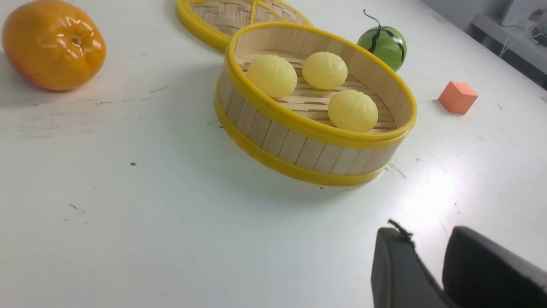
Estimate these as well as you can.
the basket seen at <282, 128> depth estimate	35.4 cm.
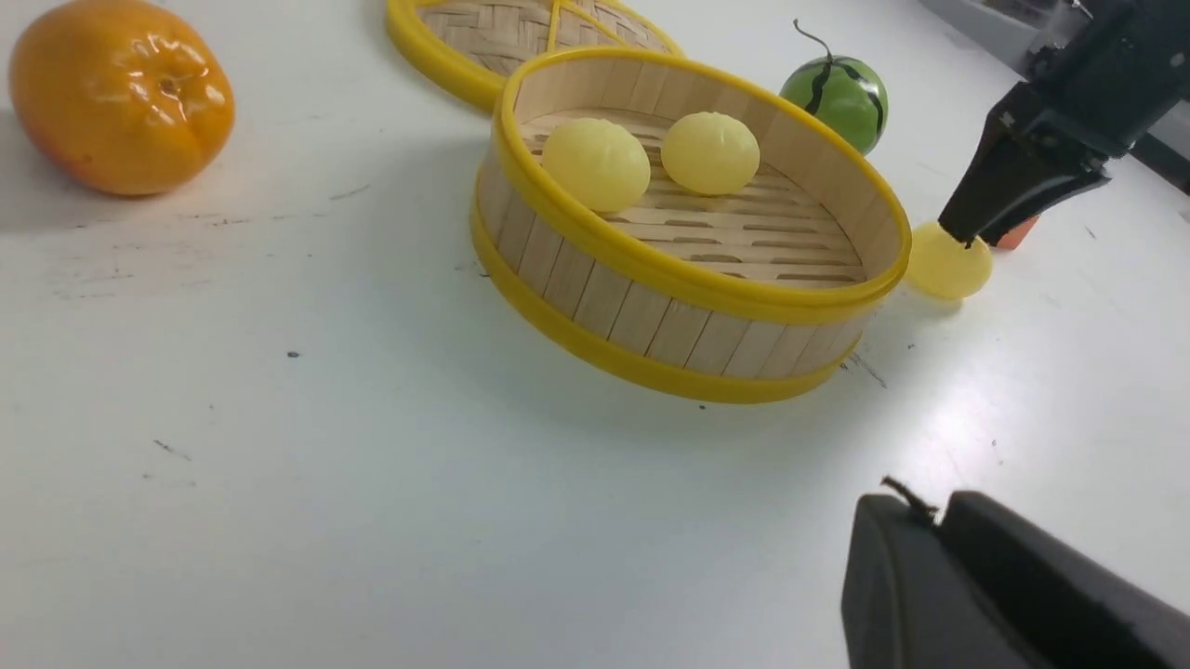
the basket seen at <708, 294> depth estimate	34.6 cm.
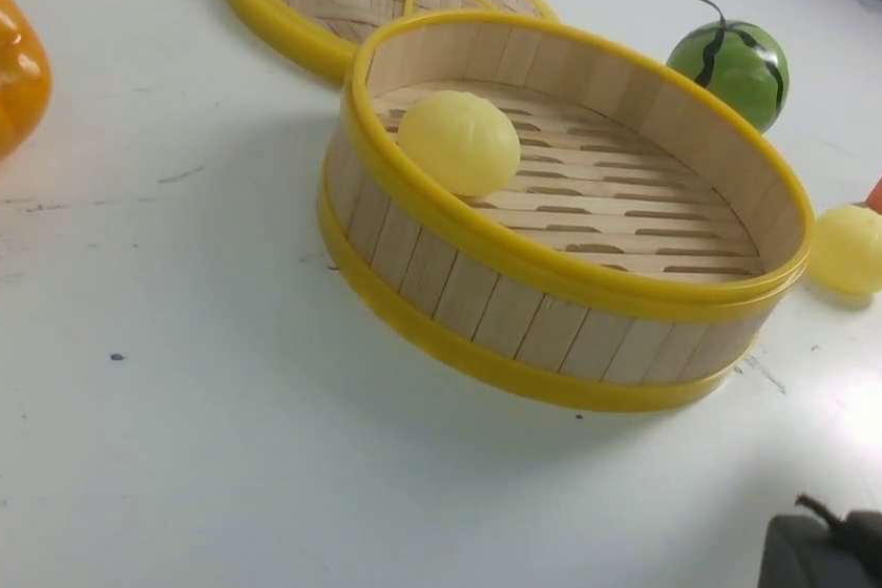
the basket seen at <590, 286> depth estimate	34.6 cm.
